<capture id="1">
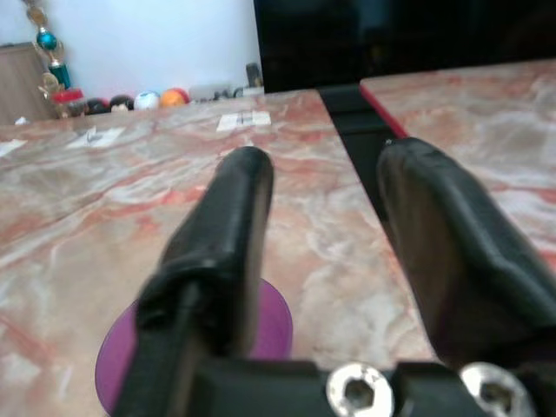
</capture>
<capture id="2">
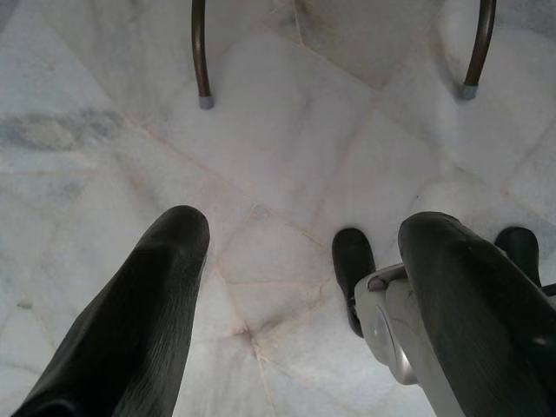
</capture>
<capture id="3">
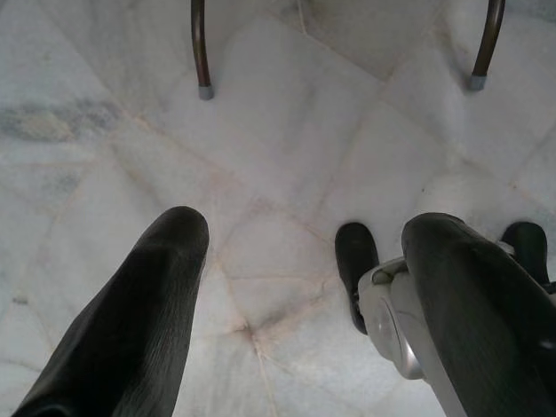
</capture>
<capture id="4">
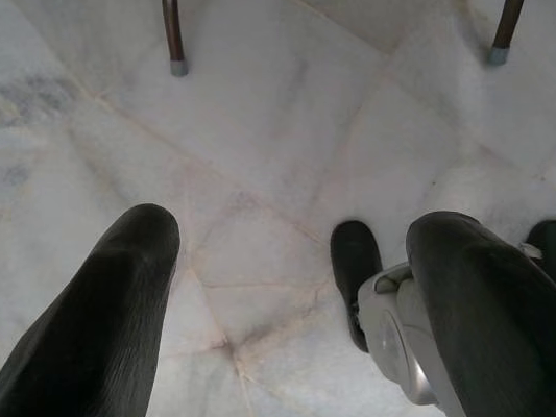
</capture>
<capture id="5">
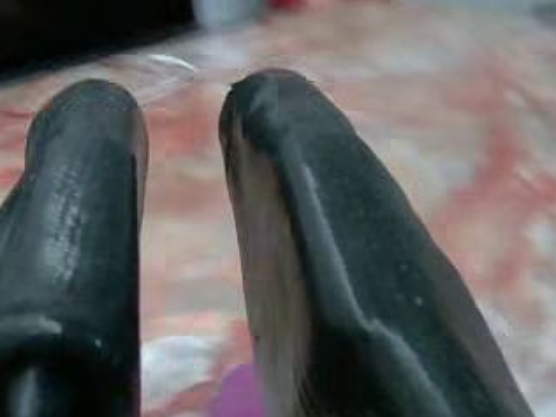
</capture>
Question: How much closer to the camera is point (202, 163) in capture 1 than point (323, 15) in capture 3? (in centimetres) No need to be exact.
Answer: 12 cm

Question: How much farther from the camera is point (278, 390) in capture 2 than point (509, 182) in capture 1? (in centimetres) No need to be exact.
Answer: 29 cm

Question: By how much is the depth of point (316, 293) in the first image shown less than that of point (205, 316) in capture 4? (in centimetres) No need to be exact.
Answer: 38 cm

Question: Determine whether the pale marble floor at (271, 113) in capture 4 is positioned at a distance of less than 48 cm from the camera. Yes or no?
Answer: No

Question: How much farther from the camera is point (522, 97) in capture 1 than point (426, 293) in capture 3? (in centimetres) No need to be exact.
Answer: 49 cm

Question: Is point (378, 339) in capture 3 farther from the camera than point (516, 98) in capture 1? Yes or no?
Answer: No

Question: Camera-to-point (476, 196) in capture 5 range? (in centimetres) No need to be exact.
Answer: About 45 cm

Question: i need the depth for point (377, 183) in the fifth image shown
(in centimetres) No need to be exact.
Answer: About 8 cm

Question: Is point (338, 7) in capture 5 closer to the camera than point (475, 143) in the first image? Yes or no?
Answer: No

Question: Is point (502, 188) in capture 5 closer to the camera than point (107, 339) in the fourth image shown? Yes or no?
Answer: No

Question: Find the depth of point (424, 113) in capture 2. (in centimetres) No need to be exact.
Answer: About 63 cm

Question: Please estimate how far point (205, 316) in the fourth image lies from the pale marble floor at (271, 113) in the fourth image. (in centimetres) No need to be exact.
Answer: About 32 cm

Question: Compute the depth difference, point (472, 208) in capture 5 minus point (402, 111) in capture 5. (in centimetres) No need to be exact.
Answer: About -14 cm

